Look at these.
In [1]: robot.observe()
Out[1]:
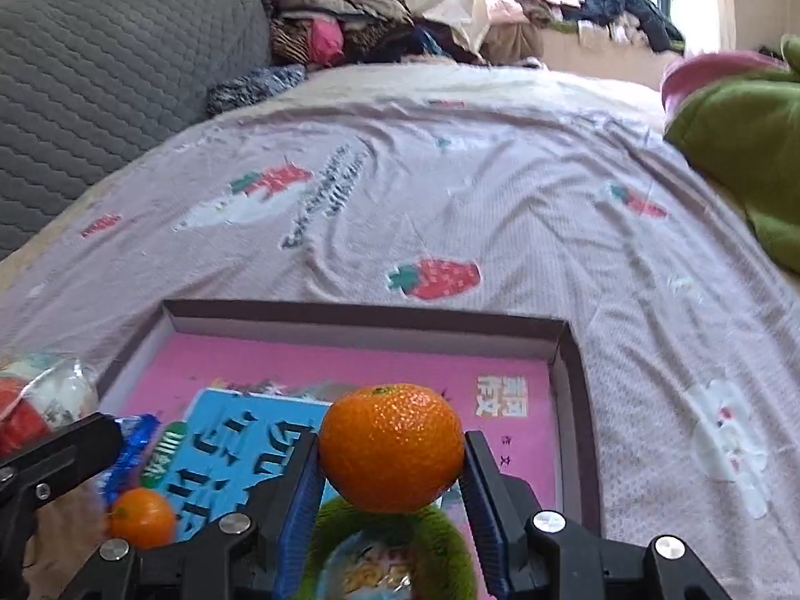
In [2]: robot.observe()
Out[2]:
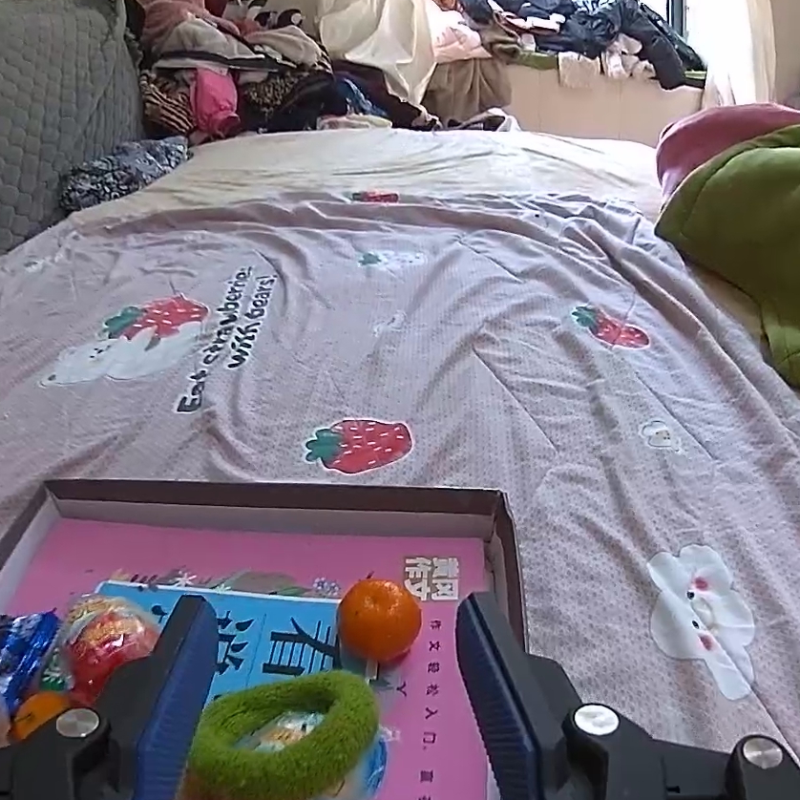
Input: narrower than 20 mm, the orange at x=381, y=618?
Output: no
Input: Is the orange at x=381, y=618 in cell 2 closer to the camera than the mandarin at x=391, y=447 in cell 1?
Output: no
